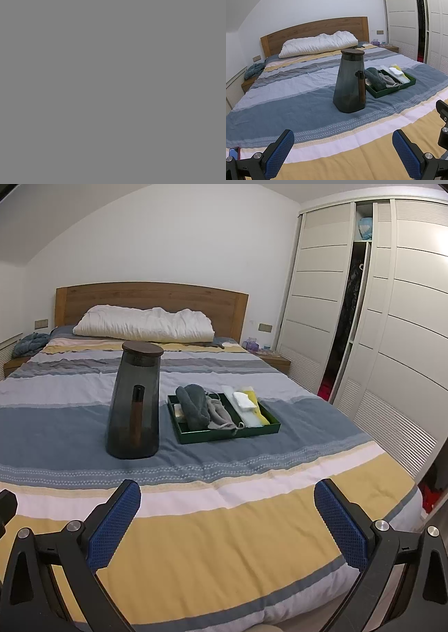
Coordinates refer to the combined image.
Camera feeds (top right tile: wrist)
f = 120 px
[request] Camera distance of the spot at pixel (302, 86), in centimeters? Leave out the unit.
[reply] 68
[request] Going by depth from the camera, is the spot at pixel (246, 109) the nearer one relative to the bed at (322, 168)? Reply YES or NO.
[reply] NO
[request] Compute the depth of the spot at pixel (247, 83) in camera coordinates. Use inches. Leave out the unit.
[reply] 52
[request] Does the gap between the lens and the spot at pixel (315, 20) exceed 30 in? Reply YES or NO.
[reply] YES
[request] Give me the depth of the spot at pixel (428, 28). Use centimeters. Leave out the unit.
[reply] 115
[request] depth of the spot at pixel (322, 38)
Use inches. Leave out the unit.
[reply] 58
